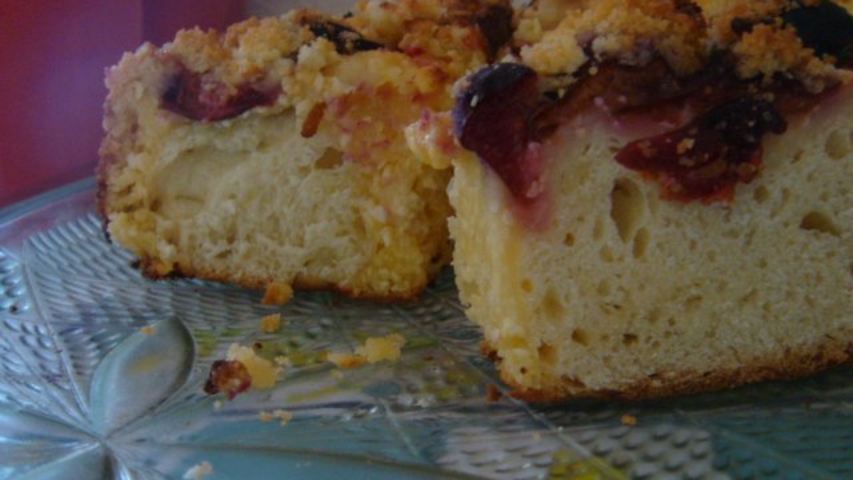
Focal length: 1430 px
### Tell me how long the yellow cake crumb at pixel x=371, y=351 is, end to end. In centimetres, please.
It's about 1.3 cm long.

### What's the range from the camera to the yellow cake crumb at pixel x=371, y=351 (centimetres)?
Looks like 23.8 cm.

